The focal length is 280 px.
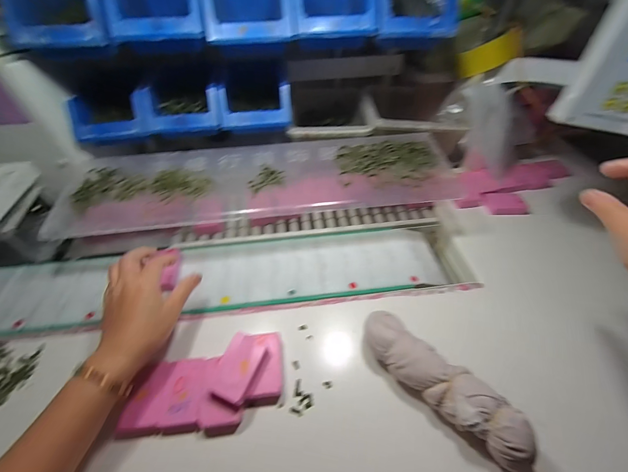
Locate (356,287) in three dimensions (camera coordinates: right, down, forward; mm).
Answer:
(65, 78, 425)

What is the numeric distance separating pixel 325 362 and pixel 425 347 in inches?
5.56

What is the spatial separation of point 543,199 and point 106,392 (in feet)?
2.516

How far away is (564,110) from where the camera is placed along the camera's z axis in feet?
1.229

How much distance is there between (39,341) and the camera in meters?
0.379

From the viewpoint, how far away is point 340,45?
58.9cm

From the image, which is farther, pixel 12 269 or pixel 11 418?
pixel 12 269

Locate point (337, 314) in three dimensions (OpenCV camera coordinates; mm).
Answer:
(35, 116, 413)

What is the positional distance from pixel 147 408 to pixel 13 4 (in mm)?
573

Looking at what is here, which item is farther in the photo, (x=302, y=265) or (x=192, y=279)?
(x=302, y=265)

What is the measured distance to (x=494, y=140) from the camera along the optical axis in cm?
55.5

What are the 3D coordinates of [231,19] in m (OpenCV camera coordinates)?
(-0.150, -0.392, 0.504)

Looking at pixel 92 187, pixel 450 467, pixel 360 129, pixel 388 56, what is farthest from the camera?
pixel 388 56

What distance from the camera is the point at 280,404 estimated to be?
1.076ft

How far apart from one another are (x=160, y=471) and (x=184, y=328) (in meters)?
0.155

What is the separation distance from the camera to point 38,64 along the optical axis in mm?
431

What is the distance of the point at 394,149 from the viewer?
0.467 m

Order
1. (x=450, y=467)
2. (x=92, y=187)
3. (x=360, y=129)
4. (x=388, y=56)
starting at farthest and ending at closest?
(x=388, y=56), (x=360, y=129), (x=92, y=187), (x=450, y=467)

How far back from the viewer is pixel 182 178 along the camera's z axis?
0.441m

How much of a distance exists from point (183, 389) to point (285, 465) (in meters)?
0.163

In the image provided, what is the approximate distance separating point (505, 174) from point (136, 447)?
75.5cm

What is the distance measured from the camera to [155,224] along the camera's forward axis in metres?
0.403

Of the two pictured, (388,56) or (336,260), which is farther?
(388,56)
